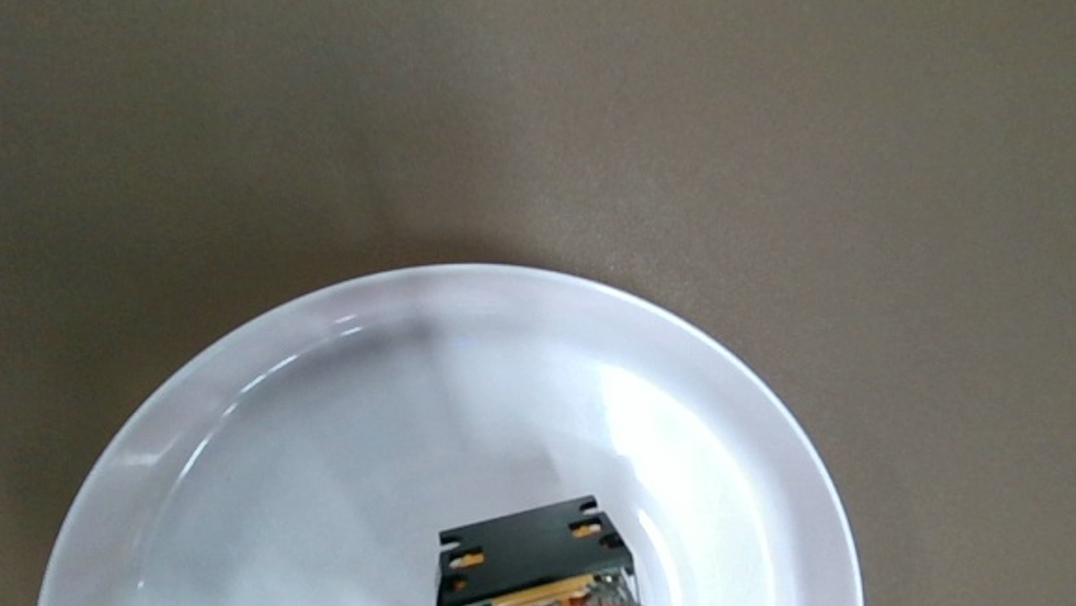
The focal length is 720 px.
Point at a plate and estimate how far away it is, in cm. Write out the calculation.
Pixel: (246, 558)
Endpoints: (50, 564), (825, 473)
Size in the image = sqrt((825 - 50)**2 + (564 - 473)**2) = 780 px
Actual size ~ 16.8 cm
Distance = focal length * actual size / size in the image = 720 * 16.8 / 780 = 15.5 cm
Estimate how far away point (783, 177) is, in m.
0.18
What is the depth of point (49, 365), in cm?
15.5
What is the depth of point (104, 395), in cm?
15.8
